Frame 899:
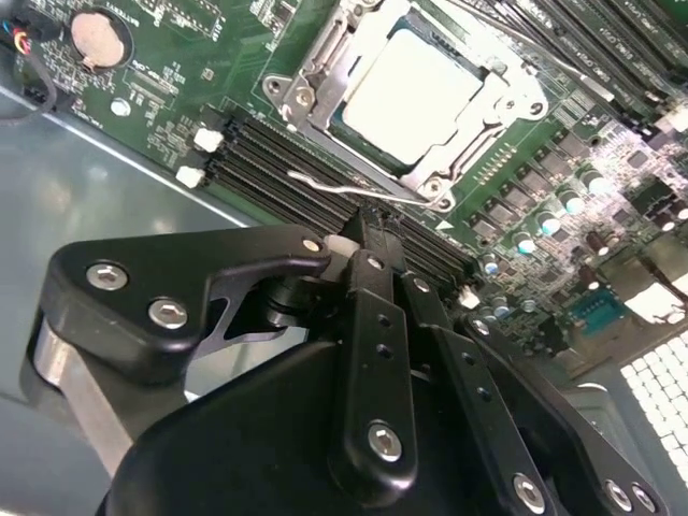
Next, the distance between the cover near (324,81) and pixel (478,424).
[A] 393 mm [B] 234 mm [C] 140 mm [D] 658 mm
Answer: C
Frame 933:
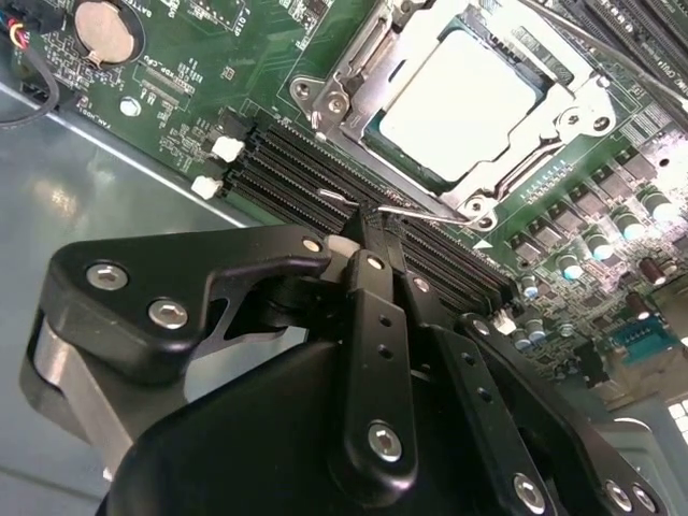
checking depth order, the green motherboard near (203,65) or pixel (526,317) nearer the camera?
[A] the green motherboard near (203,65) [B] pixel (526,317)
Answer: A
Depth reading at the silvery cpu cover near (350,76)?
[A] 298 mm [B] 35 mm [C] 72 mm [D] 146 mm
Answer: D
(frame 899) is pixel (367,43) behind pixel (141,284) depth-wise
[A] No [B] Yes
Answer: B
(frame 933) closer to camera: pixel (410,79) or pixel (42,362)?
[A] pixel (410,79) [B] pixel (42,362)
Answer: B
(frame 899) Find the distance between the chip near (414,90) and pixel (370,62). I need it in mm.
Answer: 20 mm
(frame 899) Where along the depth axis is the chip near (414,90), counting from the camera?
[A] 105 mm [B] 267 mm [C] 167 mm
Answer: C
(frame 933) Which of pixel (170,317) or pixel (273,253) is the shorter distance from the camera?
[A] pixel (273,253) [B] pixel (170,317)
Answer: B
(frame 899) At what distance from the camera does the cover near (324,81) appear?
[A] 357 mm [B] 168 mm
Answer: B
